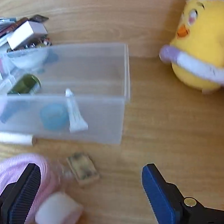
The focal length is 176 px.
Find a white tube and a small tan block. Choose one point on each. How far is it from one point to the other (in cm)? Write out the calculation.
White tube: at (75, 114), depth: about 18.8 cm
Small tan block: at (83, 168), depth: about 18.3 cm
Offset across the image: about 5.8 cm
Depth offset = 18.8 - 18.3 = 0.5 cm
Total distance = sqrt(offset across the image^2 + depth offset^2) = sqrt(5.8^2 + 0.5^2) = 5.8 cm
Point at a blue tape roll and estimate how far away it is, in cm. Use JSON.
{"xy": [53, 116], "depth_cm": 19.6}
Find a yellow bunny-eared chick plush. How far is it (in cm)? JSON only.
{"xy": [207, 47], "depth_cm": 19.5}
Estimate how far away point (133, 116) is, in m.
0.246
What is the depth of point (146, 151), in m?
0.201
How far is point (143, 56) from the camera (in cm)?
38.2
